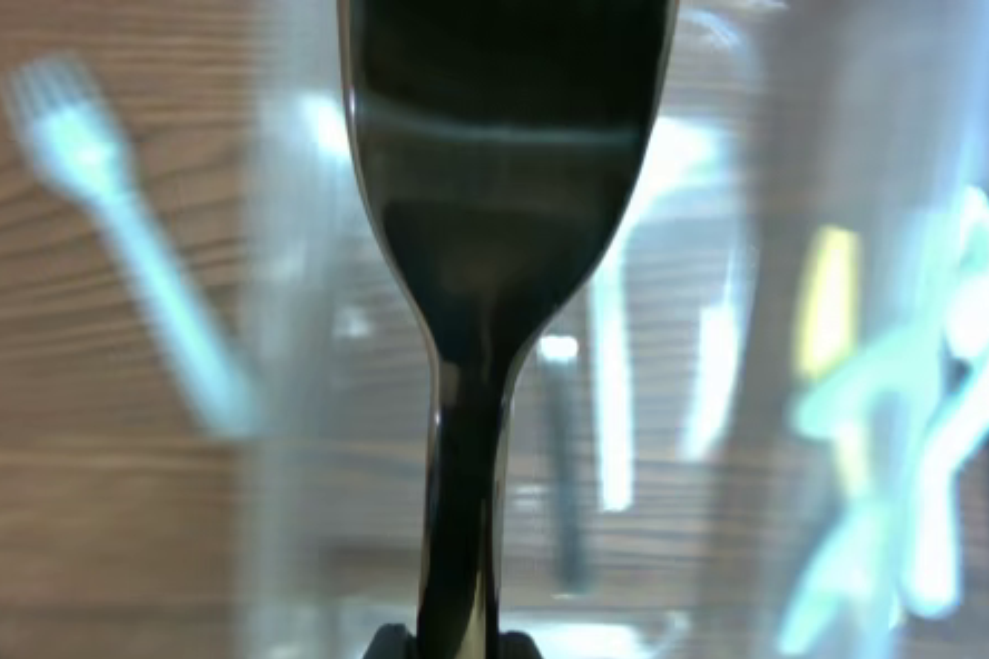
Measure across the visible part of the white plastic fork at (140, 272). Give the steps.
Real size ≈ 15.9 cm
Opposite edges: (31, 61), (226, 437)
Size in the image = √((226 - 31)² + (437 - 61)²) = 424 px
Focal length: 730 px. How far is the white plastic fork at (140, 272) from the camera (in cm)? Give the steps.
Distance = focal length × real size / size in the image = 730 × 15.9 / 424 = 27.4 cm
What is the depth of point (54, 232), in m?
0.279
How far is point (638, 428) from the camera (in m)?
0.304
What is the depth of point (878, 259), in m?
0.297
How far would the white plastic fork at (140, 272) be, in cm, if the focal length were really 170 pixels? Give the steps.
Distance = focal length × real size / size in the image = 170 × 15.9 / 424 = 6.4 cm
